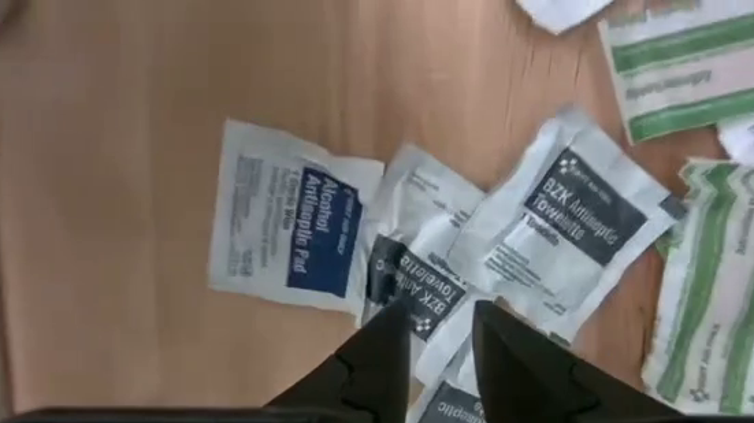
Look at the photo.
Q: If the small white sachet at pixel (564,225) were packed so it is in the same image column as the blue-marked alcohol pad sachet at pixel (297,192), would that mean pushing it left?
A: yes
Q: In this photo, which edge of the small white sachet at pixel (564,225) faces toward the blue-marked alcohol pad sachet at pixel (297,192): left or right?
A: left
